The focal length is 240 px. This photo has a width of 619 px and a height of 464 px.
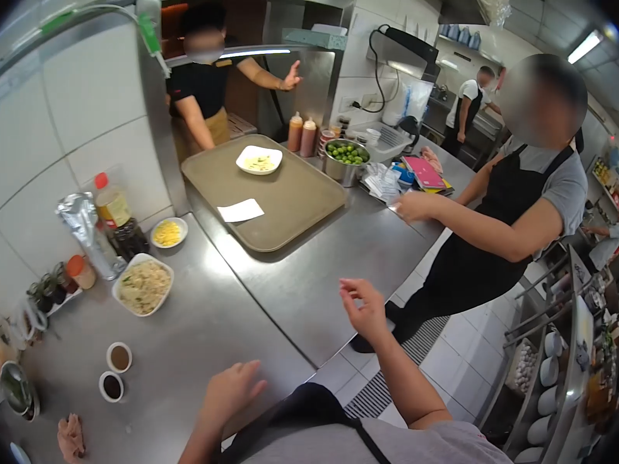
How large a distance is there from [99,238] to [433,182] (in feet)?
4.081

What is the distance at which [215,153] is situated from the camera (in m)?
0.842

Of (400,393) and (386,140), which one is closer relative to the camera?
(400,393)

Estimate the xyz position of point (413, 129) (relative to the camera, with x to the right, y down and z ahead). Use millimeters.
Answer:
(561, -552, 1110)

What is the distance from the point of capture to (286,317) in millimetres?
529

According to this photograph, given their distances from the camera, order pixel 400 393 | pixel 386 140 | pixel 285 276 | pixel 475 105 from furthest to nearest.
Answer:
pixel 475 105 > pixel 386 140 > pixel 285 276 > pixel 400 393

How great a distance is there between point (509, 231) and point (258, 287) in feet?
2.135

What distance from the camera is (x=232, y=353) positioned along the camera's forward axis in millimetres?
476

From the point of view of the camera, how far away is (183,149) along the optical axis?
1127 mm

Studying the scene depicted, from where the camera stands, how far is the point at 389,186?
2.736 feet

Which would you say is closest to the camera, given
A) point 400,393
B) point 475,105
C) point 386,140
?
point 400,393

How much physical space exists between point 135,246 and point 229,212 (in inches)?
11.99

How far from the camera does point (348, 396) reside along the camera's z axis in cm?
112.5

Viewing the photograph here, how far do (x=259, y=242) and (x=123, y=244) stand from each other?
409 mm

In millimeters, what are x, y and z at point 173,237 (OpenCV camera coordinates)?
(-386, 16, 600)

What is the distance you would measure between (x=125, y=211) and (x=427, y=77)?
1.085 metres

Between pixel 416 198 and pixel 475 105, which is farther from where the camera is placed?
pixel 475 105

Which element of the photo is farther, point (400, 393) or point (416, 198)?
point (416, 198)

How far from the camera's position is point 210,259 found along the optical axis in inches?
23.46

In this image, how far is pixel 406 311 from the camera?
117.1 cm

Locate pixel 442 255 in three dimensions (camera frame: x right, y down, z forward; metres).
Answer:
(0.621, 0.109, 0.984)

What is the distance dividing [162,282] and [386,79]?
122.1 cm

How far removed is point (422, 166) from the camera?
1026 millimetres
